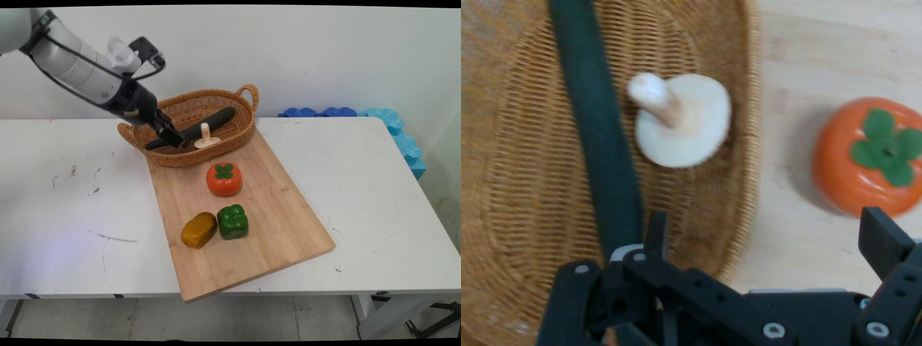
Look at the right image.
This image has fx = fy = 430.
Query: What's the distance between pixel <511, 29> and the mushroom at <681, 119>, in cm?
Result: I get 18.4 cm.
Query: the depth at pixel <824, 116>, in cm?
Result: It's 35.7 cm away.
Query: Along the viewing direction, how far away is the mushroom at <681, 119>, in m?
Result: Approximately 0.312 m.
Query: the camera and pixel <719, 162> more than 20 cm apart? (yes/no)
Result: Yes
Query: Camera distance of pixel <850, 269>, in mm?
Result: Around 329 mm.
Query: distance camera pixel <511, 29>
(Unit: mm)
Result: I'd estimate 381 mm.
